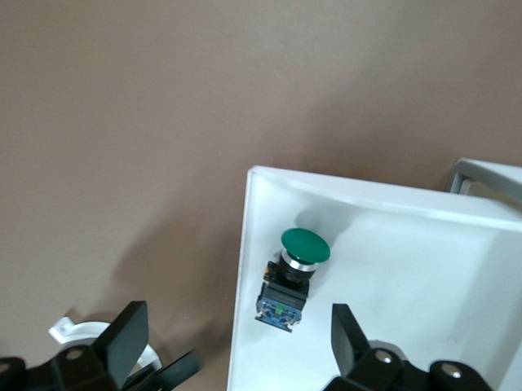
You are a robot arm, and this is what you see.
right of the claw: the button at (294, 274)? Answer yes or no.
Yes.

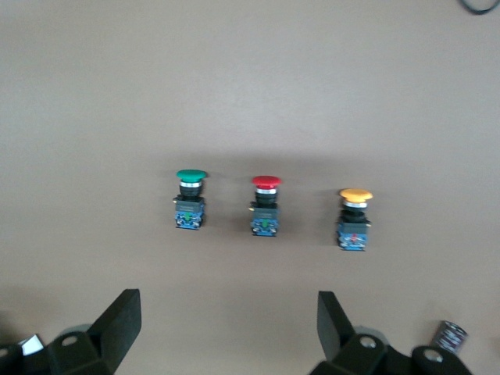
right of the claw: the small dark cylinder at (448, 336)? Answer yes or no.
Yes.

